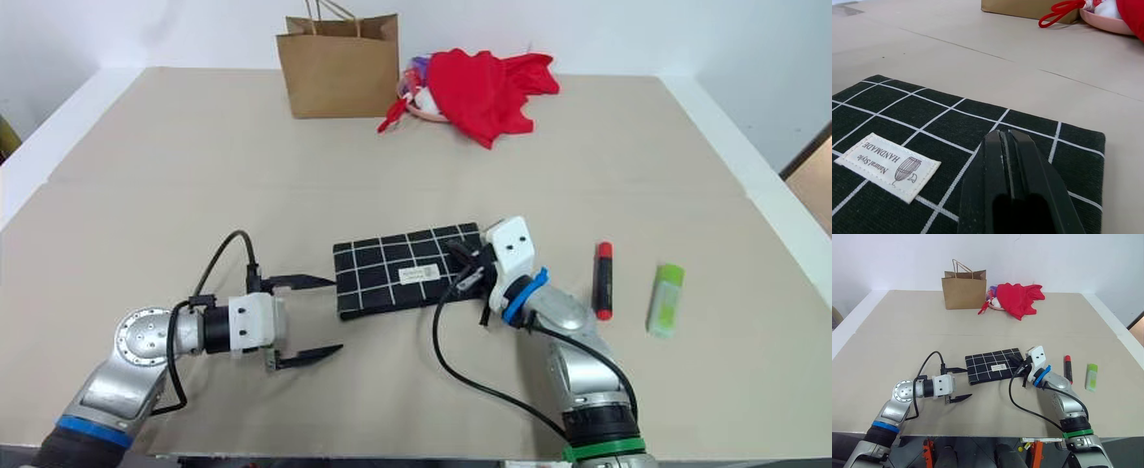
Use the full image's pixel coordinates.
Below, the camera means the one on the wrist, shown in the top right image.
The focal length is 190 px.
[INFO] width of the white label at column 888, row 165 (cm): 2.6
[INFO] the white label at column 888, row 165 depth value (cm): 10.2
